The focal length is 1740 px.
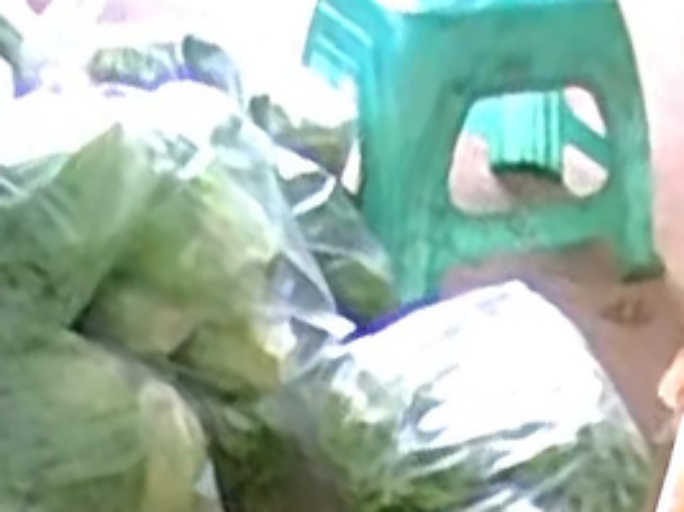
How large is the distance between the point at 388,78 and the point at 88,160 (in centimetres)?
41.1

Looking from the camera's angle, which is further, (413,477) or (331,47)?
(331,47)

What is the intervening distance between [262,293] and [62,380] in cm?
16.7

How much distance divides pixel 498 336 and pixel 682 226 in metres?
0.586

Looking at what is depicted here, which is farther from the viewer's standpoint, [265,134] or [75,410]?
[265,134]

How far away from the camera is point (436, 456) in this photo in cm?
116.3

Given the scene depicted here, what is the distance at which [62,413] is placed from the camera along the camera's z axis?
1.123 metres

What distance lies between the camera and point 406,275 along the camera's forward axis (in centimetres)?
162.8

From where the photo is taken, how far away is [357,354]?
1.259 metres

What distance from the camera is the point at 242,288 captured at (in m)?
1.239

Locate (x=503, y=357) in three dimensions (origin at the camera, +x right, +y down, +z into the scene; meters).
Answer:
(0.114, 0.071, 1.222)

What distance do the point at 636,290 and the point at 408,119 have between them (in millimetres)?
300

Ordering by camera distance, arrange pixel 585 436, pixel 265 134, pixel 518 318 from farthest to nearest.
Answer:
pixel 265 134 → pixel 518 318 → pixel 585 436

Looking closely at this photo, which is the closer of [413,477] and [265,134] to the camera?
[413,477]

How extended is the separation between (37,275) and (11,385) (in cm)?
7.3

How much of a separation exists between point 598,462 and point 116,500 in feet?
1.016

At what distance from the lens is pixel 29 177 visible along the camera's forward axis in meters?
1.161

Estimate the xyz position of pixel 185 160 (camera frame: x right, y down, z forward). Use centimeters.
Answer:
(-10.9, -6.7, 124.3)

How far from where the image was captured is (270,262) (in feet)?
4.030

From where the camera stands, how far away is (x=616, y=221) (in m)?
1.588

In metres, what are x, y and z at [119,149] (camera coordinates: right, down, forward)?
(-0.154, -0.073, 1.238)

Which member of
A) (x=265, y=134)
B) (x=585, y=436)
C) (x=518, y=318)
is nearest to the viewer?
(x=585, y=436)

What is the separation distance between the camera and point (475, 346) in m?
1.239
